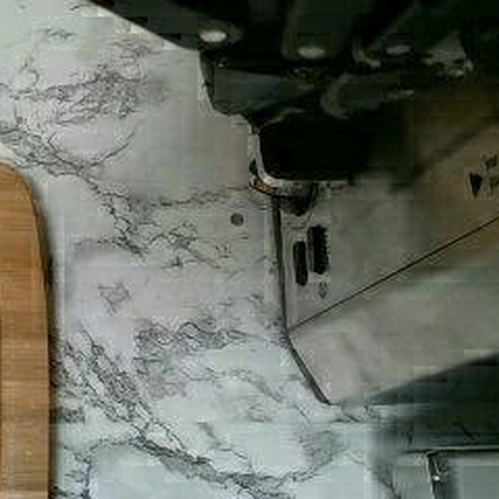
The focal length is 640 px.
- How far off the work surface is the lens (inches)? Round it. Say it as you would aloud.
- Ten inches
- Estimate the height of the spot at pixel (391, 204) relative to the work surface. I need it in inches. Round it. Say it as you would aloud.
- Four inches
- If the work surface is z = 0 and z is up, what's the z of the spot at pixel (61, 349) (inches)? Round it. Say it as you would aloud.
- Zero inches
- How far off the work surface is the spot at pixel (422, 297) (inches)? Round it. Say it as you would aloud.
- Four inches
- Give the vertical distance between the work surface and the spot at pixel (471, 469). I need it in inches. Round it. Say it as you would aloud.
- Three inches
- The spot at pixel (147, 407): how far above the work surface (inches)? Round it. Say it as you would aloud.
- Zero inches
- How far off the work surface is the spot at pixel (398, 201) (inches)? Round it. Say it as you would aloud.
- Four inches
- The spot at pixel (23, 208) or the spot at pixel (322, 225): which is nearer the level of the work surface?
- The spot at pixel (23, 208)
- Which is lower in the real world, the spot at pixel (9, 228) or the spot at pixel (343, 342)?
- The spot at pixel (9, 228)
